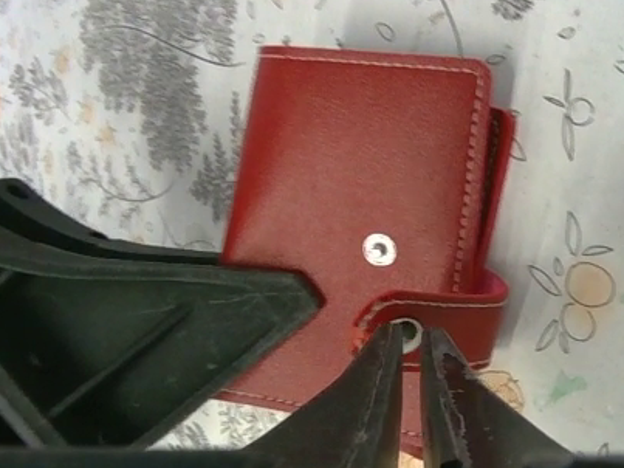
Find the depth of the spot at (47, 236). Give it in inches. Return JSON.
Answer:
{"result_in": 8.9}
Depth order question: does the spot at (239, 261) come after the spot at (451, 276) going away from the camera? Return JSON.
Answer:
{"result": true}
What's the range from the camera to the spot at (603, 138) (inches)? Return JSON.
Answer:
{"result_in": 5.9}
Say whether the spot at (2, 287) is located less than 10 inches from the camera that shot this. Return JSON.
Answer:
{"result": true}
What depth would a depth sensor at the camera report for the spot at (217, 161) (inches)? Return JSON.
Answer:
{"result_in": 11.1}
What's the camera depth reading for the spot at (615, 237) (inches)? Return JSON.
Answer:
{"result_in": 5.8}
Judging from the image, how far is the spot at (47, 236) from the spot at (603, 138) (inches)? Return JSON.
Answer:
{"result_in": 6.7}
